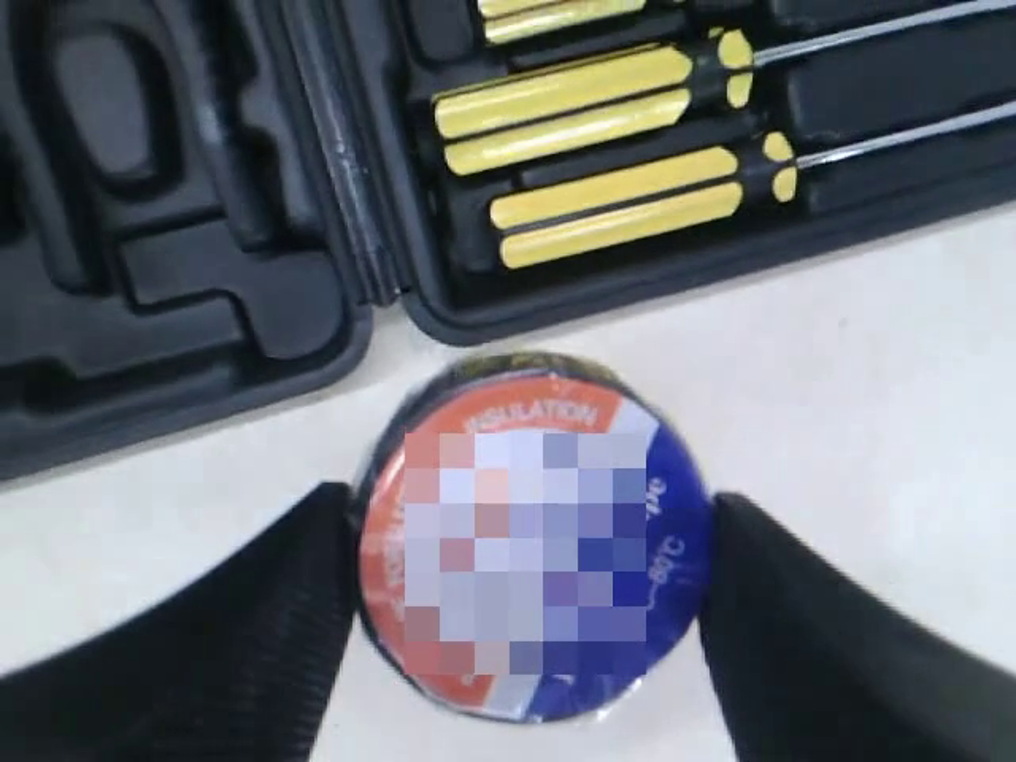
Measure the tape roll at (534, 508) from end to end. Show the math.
True size ~ 5.3 cm
Endpoints: (534, 354), (534, 721)
Size in pixels = 721 - 354 = 367 px
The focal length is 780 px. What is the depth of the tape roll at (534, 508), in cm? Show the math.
Distance from the camera = focal length * true size / size in pixels = 780 * 5.3 / 367 = 11.3 cm
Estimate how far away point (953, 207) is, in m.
0.203
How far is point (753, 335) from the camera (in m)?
0.222
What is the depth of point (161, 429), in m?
0.178
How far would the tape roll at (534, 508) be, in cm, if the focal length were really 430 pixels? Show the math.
Distance from the camera = focal length * true size / size in pixels = 430 * 5.3 / 367 = 6.2 cm
